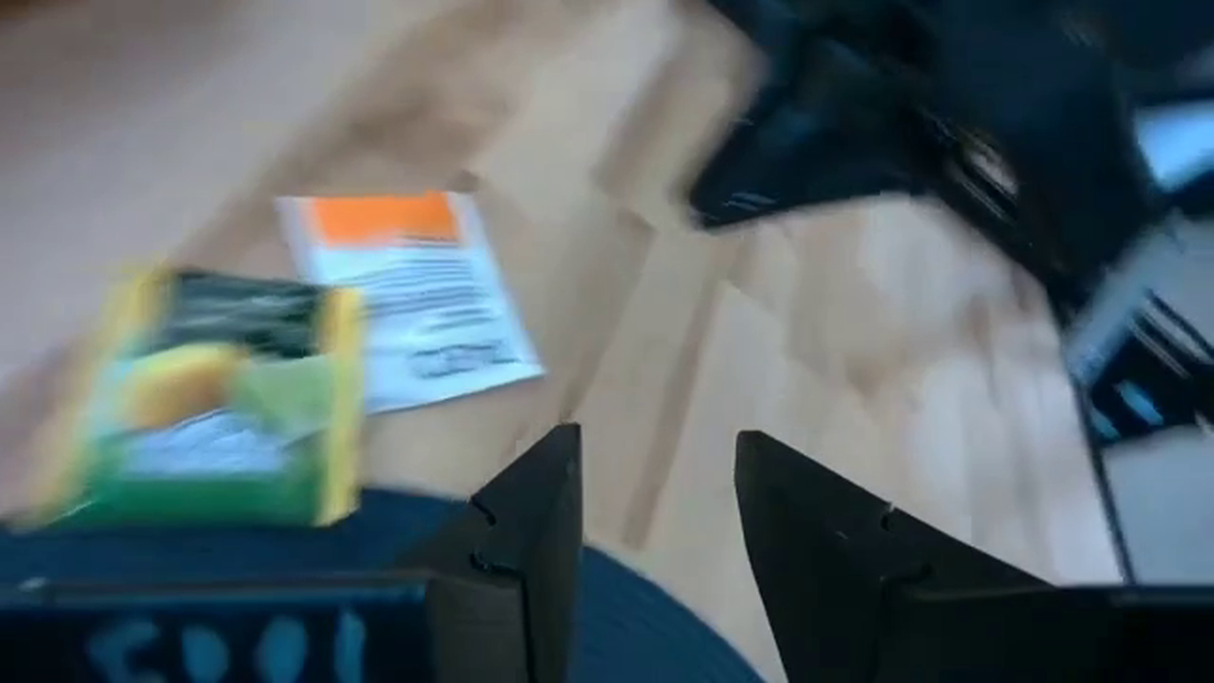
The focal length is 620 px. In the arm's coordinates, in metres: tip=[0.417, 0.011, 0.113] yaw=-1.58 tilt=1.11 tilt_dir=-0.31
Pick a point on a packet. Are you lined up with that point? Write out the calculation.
Packet: pixel (399, 247)
Going straight down, the gripper lands at: (468, 600)
Gap right in the picture: about -0.047 m
Gap up in the picture: about 0.112 m
Picture right, in the arm's axes = (cos(yaw), sin(yaw)) = (cos(-1.58), sin(-1.58)) = (-0.009, -1.000)
Picture up, in the arm's axes = (-sin(yaw), cos(yaw)) = (1.000, -0.009)
Move = gap right * picture right + gap up * picture up = -0.047 * (-0.009, -1.000) + 0.112 * (1.000, -0.009) = (0.112, 0.046) m
Goal = tip + move = (0.417, 0.011) + (0.112, 0.046) = (0.529, 0.057) m
Length of the move = sqrt(0.112^2 + 0.046^2) = 0.121 m
Lined up (within 0.02 m)? 0.121 >= 0.02, so no
